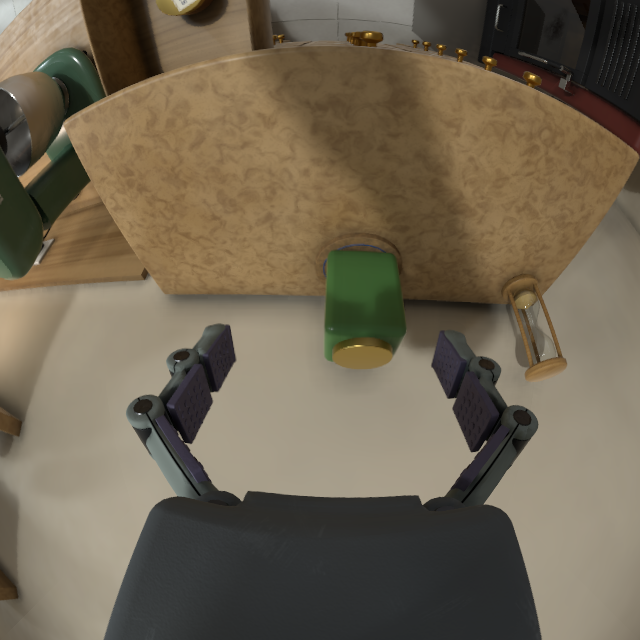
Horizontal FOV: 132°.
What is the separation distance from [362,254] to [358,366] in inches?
4.22

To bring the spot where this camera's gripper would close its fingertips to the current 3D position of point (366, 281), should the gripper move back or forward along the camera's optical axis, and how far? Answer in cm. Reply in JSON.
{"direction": "forward", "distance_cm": 10.3}

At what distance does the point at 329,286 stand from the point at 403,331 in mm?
75

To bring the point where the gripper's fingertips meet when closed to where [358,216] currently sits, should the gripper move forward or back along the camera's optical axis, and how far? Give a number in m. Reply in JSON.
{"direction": "forward", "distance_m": 0.101}

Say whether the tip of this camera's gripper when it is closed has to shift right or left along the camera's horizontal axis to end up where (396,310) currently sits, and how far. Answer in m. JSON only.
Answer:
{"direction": "right", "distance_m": 0.057}

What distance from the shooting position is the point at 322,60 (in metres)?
0.123

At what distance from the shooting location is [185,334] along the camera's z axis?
0.340m

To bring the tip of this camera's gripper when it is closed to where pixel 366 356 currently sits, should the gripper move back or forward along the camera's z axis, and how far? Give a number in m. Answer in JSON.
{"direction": "forward", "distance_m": 0.098}

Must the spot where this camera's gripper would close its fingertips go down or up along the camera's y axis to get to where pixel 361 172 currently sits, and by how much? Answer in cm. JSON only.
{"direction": "up", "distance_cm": 13.2}

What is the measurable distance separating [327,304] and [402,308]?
0.211ft

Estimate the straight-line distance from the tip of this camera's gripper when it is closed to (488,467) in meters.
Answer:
0.093

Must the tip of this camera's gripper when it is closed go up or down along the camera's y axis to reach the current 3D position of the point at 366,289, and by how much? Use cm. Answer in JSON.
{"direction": "up", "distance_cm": 4.0}

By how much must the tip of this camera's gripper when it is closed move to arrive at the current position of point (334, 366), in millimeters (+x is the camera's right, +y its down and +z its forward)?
(9, 40, 176)

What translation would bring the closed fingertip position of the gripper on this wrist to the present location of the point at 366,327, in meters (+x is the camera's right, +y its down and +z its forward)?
(0.030, -0.007, 0.080)

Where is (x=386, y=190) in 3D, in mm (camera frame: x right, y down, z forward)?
(56, -110, 213)

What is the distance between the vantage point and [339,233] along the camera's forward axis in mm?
260

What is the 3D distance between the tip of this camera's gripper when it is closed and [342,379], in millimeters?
177

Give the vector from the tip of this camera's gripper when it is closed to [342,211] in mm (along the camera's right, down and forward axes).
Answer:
(13, -111, 97)

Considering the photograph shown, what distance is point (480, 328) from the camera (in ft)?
1.097

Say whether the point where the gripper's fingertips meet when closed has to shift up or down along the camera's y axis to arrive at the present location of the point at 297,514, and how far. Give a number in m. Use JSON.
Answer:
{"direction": "down", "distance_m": 0.025}
